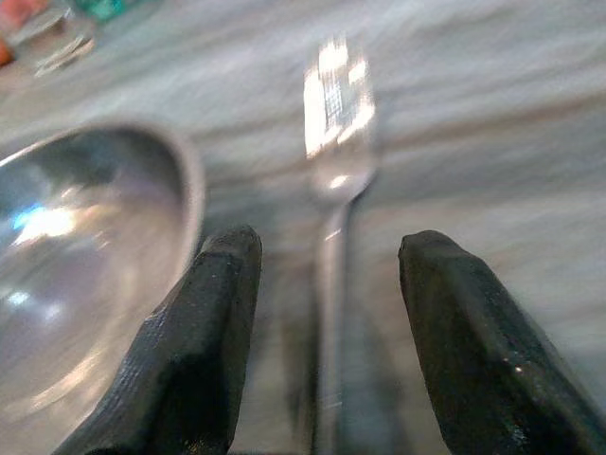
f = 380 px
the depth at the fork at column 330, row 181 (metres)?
Depth: 0.135 m.

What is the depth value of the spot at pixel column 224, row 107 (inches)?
It's about 7.5 in away.

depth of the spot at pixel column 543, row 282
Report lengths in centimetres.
I'd estimate 8.9 cm.

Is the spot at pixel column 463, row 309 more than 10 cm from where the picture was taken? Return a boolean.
false

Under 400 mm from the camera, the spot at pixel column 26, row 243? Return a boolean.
true

